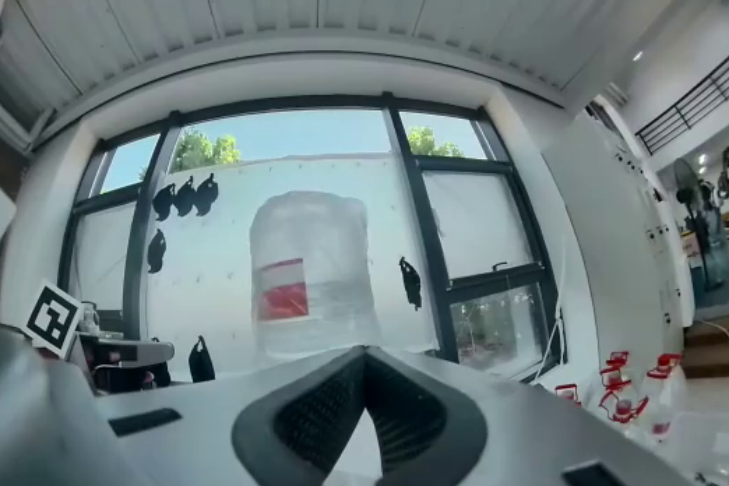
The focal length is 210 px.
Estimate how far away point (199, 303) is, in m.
0.963
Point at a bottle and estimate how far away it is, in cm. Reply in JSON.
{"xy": [307, 274], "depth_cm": 35.3}
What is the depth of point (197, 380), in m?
0.834
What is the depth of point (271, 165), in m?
1.262
